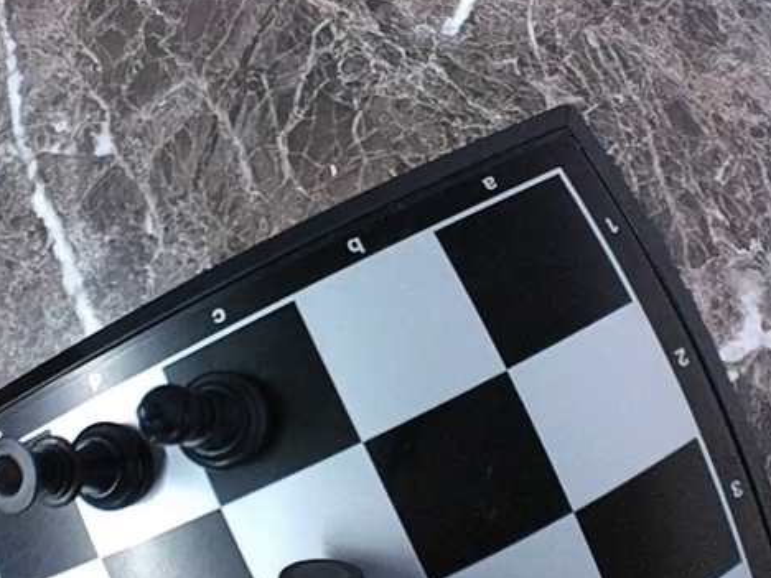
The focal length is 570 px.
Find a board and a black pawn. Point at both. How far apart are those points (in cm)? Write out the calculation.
Board: at (478, 351), depth ~ 10.8 cm
Black pawn: at (214, 417), depth ~ 9.4 cm
Difference in the image plane ~ 5.0 cm
Depth difference = 10.8 - 9.4 = 1.4 cm
Distance = sqrt(difference in the image plane**2 + depth difference**2) = sqrt(5.0**2 + 1.4**2) = 5.2 cm
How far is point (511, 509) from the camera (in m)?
0.102
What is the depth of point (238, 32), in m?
0.146
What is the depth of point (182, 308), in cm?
11.8
